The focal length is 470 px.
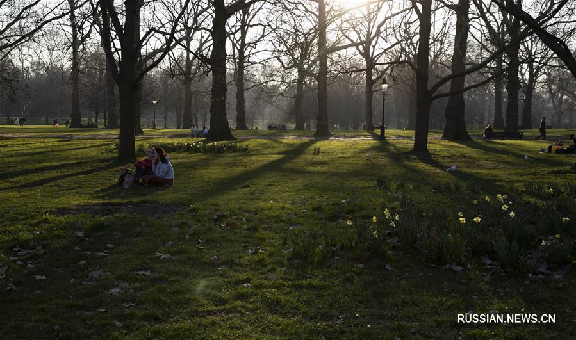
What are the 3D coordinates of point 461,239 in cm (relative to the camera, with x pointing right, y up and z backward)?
(248, -99, -673)

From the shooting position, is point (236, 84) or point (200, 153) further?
point (236, 84)

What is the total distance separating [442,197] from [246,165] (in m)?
8.09

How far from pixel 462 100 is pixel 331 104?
5143 centimetres

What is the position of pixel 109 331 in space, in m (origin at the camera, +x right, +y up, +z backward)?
(-1.72, -1.56, -4.55)

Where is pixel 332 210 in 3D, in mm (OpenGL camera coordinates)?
(901, -823, -9602)

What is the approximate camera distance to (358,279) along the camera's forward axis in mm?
5965

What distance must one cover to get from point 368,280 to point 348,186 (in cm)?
687

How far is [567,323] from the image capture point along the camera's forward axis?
466 cm

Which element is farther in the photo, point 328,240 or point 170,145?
point 170,145

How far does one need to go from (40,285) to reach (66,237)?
190cm

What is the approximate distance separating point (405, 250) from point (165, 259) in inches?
137

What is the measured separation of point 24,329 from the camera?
4.57 m

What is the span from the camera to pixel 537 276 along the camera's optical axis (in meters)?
5.76

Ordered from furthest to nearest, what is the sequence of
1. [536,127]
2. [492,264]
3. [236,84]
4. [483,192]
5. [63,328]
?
[536,127] → [236,84] → [483,192] → [492,264] → [63,328]

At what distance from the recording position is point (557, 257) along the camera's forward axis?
5.97 m

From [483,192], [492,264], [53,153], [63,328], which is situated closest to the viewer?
[63,328]

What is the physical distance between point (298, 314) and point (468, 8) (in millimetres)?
22045

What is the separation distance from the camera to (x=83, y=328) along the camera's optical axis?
461cm

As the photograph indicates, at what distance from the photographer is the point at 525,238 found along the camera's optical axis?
21.7ft

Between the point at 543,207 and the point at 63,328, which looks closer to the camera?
the point at 63,328

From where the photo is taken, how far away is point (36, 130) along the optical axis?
39.8 m

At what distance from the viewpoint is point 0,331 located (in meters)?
4.51
